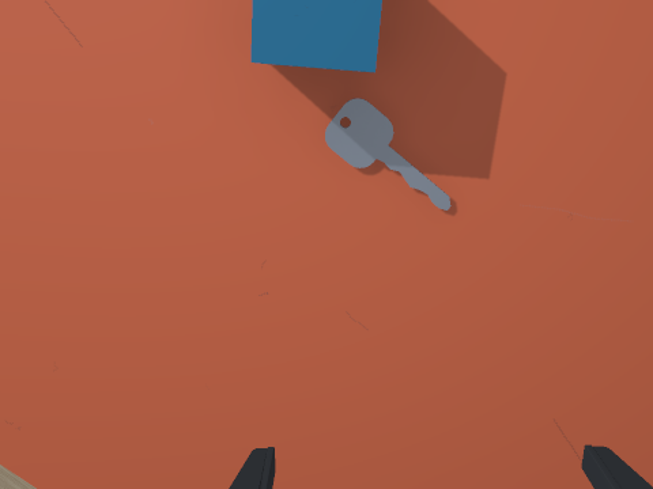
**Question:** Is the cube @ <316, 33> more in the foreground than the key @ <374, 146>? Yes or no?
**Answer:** Yes

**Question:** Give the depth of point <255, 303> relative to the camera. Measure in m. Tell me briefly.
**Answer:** Point <255, 303> sits 0.222 m from the camera.

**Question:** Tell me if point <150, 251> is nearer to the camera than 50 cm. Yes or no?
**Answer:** Yes

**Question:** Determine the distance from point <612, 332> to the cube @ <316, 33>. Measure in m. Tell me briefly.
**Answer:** The actual distance between point <612, 332> and the cube @ <316, 33> is close to 0.167 m.

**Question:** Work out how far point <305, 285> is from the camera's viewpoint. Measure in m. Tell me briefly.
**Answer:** Measured from the camera, point <305, 285> is 0.218 m away.

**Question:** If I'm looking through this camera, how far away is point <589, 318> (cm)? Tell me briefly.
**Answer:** Point <589, 318> is at a depth of 21.6 cm.

